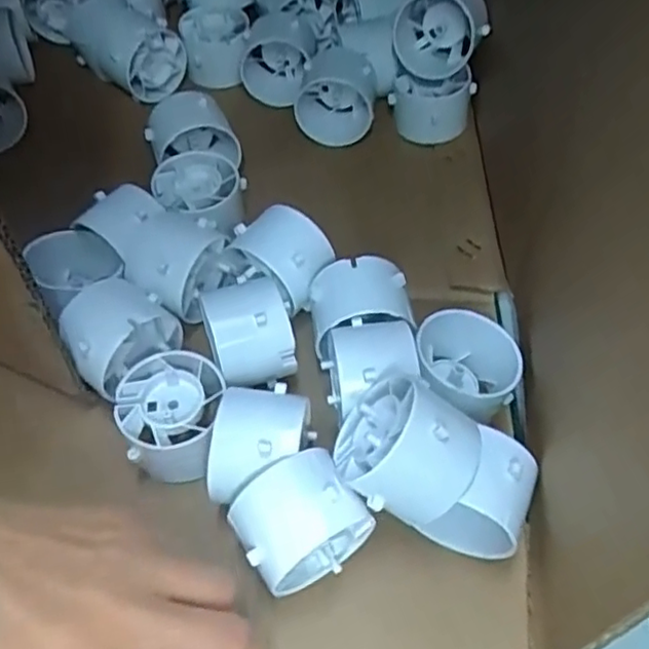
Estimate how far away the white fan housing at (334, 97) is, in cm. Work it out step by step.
Edge pixels: (334, 46), (335, 147)
True span ≈ 6.4 cm
Apparent span = √((335 − 334)² + (147 − 46)²) = 101 px
Focal length ≈ 670 px
Depth = focal length × true span ÷ apparent span = 670 × 6.4 ÷ 101 = 42.5 cm
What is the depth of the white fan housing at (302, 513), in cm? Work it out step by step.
Edge pixels: (250, 565), (354, 492)
True span ≈ 5.0 cm
Apparent span = √((354 − 250)² + (565 − 492)²) = 127 px
Depth = focal length × true span ÷ apparent span = 670 × 5.0 ÷ 127 = 26.4 cm
